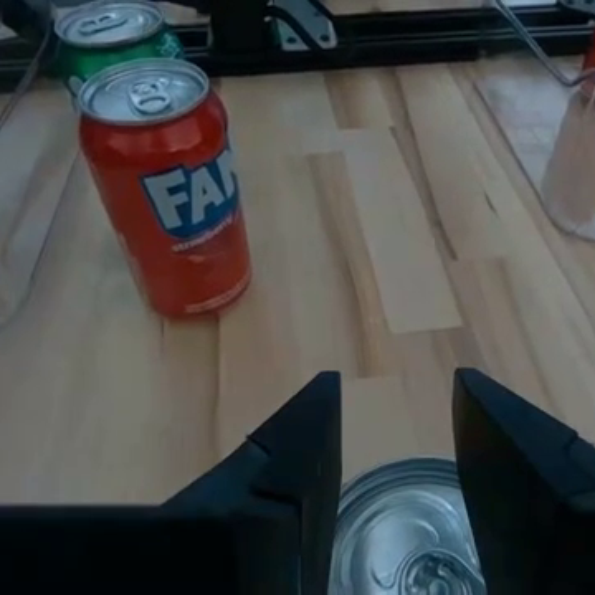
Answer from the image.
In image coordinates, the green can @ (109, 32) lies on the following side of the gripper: left.
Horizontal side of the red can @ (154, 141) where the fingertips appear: right
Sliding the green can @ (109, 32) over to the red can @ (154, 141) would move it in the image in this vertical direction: down.
